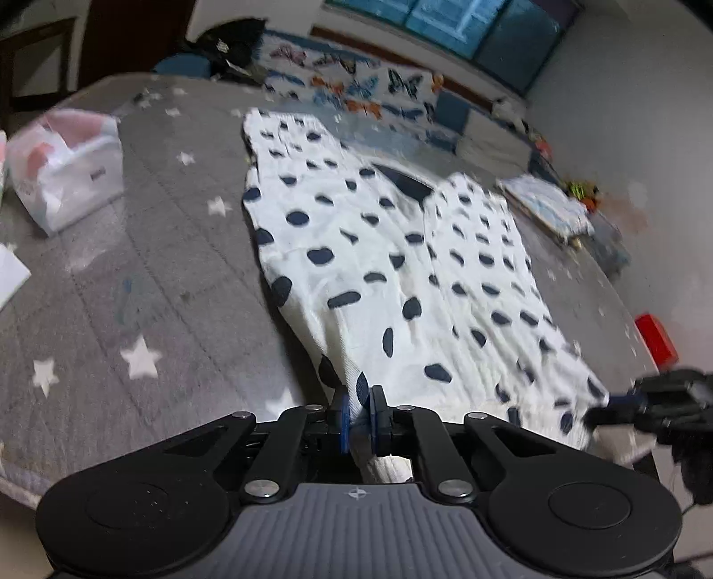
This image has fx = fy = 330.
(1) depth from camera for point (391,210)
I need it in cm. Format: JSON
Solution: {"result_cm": 36.3}
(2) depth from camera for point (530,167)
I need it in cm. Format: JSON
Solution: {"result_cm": 216.4}
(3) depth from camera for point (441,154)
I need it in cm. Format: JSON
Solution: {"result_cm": 66.5}
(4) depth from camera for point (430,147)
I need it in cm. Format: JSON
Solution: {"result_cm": 66.7}
